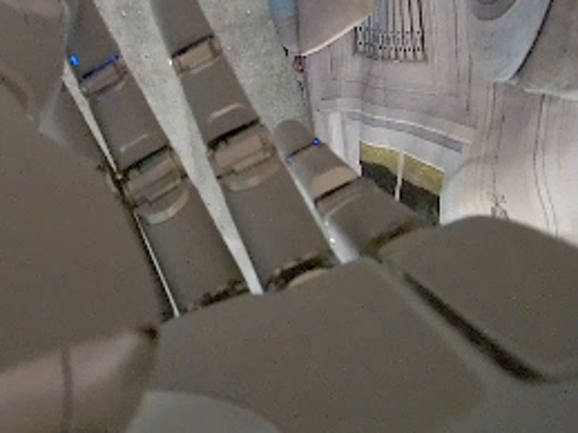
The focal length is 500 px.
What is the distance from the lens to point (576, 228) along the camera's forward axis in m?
0.606

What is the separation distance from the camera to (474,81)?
2.054 ft

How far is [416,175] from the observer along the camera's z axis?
744mm

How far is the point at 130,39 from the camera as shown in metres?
0.708

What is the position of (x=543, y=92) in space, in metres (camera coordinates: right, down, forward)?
(0.226, -0.110, 0.557)

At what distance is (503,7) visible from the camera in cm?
57.1

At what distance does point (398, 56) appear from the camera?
70.5 centimetres

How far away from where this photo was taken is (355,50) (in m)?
0.770

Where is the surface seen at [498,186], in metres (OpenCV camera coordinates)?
(0.215, -0.034, 0.640)

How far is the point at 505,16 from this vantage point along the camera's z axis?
0.572m

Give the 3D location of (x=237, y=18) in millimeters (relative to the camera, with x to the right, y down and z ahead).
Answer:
(-86, -300, 815)

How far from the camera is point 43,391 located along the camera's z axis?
4.1cm
